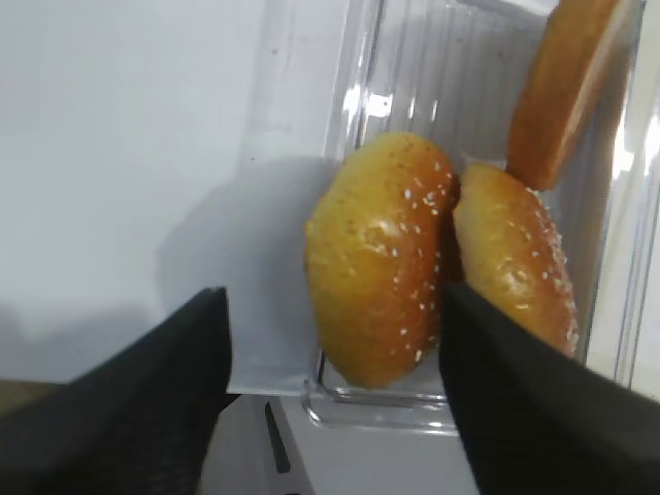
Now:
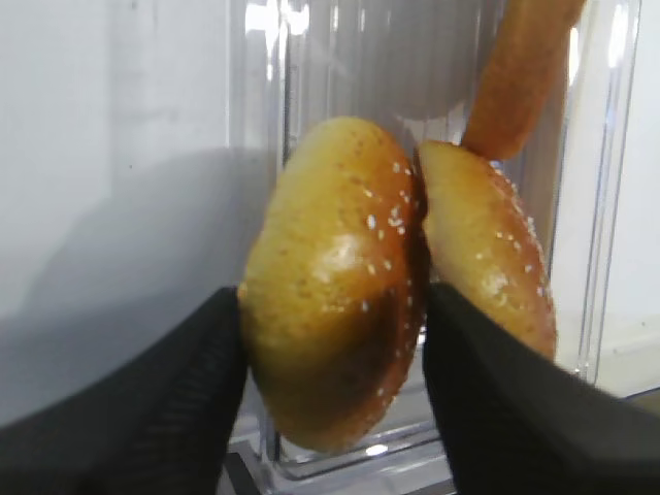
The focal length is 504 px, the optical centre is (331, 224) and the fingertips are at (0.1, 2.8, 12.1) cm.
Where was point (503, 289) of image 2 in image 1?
[509, 264]
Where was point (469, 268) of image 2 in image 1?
[482, 245]
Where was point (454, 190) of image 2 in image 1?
[482, 189]
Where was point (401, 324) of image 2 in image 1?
[427, 284]
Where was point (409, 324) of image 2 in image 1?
[435, 287]
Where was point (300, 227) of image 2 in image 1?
[355, 187]
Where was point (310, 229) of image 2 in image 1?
[362, 189]
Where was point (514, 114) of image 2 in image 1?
[540, 142]
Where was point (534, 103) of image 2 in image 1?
[555, 134]
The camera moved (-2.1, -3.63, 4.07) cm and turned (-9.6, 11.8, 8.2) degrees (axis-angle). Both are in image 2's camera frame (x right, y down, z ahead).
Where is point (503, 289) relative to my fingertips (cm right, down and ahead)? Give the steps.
Same point in image 1: (509, 264)
Lens distortion: small
Without the rotation = (509, 264) rotated by (9.6, -11.8, -8.2) degrees = (397, 162)
Shift in y = 162 − 289 = -127 px
Pixels from centre = 162 − 224 = -62 px
Depth = (focal length × move down − pixels from centre × move ahead) / shift = (504 × (-3.63) − (-62) × 4.07) / (-127) = (-1829.52 − (-252.34)) / (-127) = -1577.18 / (-127) = 12.4 cm
Right of the camera = (x − centre x) × depth / focal length = (503 − 331) × 12.4 / 504 = 4.2 cm
Down from the camera = (y − centre y) × depth / focal length = (289 − 224) × 12.4 / 504 = 1.6 cm
Offset = (right, down, depth) − fingertips = (4.2, 1.6, 12.4) − (0.1, 2.8, 12.1) = (4.1, -1.2, 0.3) cm
If I closed now, would that point be between the fingertips? maybe
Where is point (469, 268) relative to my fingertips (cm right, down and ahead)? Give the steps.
Same point in image 1: (482, 245)
Lens distortion: small
Without the rotation = (482, 245) rotated by (9.6, -11.8, -8.2) degrees = (370, 147)
Shift in y = 147 − 268 = -121 px
Pixels from centre = 147 − 224 = -77 px
Depth = (focal length × move down − pixels from centre × move ahead) / shift = (504 × (-3.63) − (-77) × 4.07) / (-121) = (-1829.52 − (-313.39)) / (-121) = -1516.13 / (-121) = 12.5 cm
Right of the camera = (x − centre x) × depth / focal length = (469 − 331) × 12.5 / 504 = 3.4 cm
Down from the camera = (y − centre y) × depth / focal length = (268 − 224) × 12.5 / 504 = 1.1 cm
Offset = (right, down, depth) − fingertips = (3.4, 1.1, 12.5) − (0.1, 2.8, 12.1) = (3.3, -1.7, 0.4) cm
If I closed now, would that point be between the fingertips? maybe
